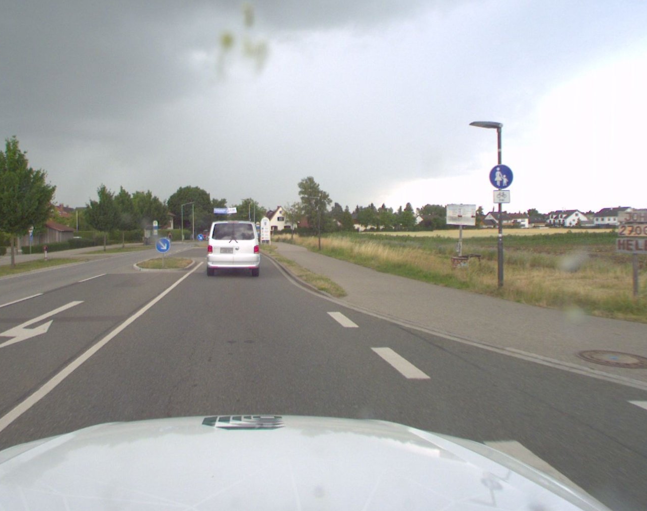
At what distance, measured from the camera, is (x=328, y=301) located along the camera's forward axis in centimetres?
1120

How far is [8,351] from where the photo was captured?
229 inches

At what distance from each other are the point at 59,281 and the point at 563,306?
14.1 m

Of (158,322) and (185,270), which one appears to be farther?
(185,270)

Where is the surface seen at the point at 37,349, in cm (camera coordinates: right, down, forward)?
(-379, 125, 596)

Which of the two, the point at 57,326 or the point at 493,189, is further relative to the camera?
the point at 493,189

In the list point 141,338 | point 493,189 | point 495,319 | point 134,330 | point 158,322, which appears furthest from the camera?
point 493,189

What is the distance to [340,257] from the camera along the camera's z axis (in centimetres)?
2869

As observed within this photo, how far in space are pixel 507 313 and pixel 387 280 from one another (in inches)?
245

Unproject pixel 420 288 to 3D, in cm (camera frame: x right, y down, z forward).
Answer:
(243, 85, 1371)

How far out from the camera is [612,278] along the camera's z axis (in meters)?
18.5

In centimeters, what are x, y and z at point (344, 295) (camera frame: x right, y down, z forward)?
(40, 94, 1221)

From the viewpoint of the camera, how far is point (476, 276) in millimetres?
15727

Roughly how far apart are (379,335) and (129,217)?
162ft

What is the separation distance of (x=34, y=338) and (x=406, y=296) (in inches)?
322

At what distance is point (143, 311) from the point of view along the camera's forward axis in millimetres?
9004

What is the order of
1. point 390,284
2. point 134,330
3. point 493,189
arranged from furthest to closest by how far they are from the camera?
1. point 390,284
2. point 493,189
3. point 134,330

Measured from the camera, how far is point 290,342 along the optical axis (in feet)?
22.6

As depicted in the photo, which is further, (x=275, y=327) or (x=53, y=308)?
(x=53, y=308)

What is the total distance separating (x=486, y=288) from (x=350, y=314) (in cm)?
494

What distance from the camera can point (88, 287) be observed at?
13.0 meters

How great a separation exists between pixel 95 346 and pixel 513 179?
10289 millimetres

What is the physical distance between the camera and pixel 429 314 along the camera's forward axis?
969 centimetres
